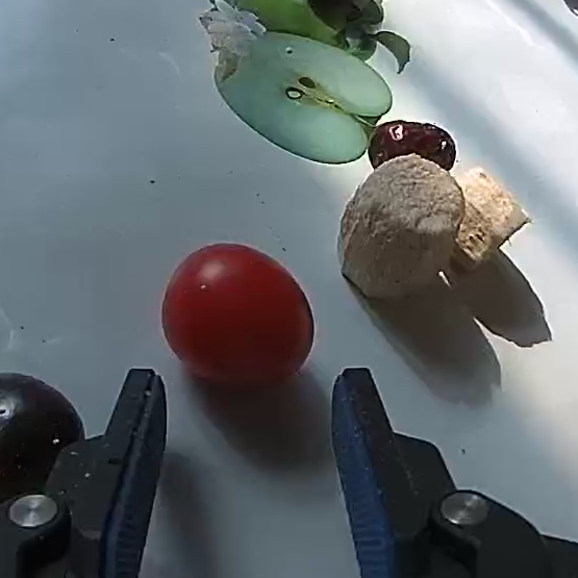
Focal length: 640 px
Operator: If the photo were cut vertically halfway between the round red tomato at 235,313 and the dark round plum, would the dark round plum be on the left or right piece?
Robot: Left
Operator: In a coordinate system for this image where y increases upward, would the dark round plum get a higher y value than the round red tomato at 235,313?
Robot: No
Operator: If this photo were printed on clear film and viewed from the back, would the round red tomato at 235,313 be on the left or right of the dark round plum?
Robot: Left
